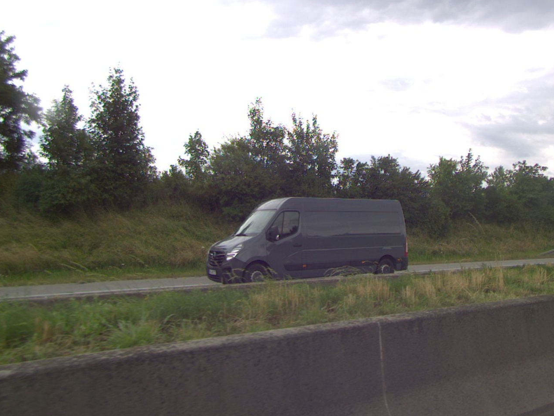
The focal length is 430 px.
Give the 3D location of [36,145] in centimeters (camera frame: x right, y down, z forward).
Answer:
(-1400, -350, 2560)

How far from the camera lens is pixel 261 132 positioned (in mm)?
25167

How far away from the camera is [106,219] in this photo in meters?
19.5

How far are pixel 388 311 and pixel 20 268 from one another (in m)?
16.4

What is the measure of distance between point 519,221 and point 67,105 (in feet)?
113

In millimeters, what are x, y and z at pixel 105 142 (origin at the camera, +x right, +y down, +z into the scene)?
(-8184, -2999, 20817)

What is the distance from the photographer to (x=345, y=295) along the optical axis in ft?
12.0

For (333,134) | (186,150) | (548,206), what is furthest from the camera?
(548,206)

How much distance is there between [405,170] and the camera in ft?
95.3

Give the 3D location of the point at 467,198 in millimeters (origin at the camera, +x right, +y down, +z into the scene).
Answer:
(14258, -692, 31493)

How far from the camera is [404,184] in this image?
28.9 metres

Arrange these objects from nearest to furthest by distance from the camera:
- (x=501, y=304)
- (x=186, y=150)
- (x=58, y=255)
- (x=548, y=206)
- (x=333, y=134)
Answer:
(x=501, y=304) < (x=58, y=255) < (x=186, y=150) < (x=333, y=134) < (x=548, y=206)

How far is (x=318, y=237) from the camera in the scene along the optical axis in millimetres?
11806

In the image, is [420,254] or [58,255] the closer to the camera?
[420,254]

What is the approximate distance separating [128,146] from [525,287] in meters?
20.2

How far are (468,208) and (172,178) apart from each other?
23620 mm

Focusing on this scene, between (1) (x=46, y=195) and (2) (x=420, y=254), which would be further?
(1) (x=46, y=195)

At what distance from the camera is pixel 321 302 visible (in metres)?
3.62

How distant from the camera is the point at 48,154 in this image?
20814 mm

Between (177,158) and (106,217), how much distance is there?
599 cm

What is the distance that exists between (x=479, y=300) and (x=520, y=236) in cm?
3320

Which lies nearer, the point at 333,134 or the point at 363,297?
the point at 363,297

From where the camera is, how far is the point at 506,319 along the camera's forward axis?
3.38m
